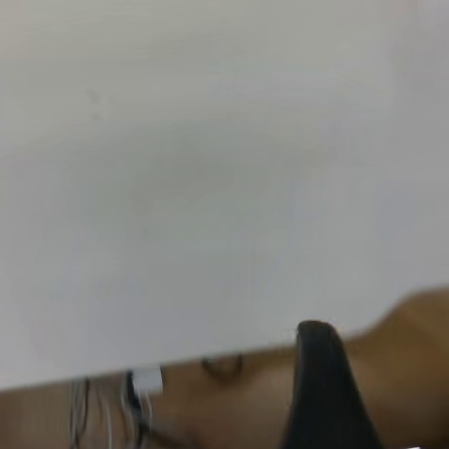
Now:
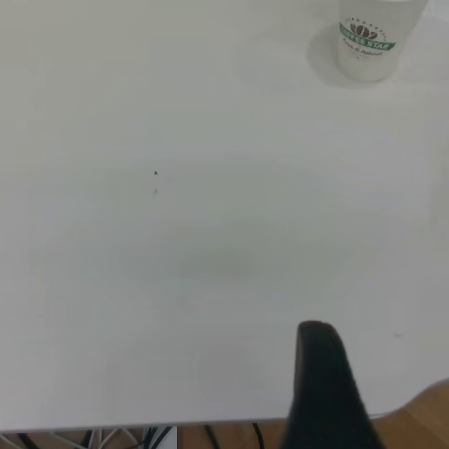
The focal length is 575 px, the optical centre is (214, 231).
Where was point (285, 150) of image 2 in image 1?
[238, 68]
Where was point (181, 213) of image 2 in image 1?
[132, 149]
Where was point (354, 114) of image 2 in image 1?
[309, 20]
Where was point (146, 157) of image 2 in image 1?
[87, 89]
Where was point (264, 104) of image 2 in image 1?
[211, 17]
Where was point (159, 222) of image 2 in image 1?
[110, 161]
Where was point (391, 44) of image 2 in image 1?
out of view
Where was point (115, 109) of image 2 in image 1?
[45, 35]
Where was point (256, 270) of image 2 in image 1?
[218, 205]
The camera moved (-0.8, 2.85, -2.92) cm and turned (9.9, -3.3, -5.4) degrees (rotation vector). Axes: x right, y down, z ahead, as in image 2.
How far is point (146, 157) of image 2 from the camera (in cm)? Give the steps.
Same point in image 1: (87, 89)
Lens distortion: small
Without the rotation = (87, 89) rotated by (-9.9, 3.3, 5.4) degrees = (133, 183)
Disparity in y = 183 - 157 = 26 px
Pixels from centre = 183 - 231 = -48 px
Depth = (focal length * move down - pixels from centre * move ahead) / disparity = (575 * 2.85 - (-48) * (-2.92)) / 26 = (1638.75 - 140.16) / 26 = 1498.59 / 26 = 57.6 cm
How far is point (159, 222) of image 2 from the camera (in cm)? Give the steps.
Same point in image 1: (110, 161)
Lens distortion: small
Without the rotation = (110, 161) rotated by (-9.9, 3.3, 5.4) degrees = (147, 253)
Disparity in y = 253 - 222 = 31 px
Pixels from centre = 253 - 231 = 22 px
Depth = (focal length * move down - pixels from centre * move ahead) / disparity = (575 * 2.85 - 22 * (-2.92)) / 31 = (1638.75 - (-64.24)) / 31 = 1702.99 / 31 = 54.9 cm
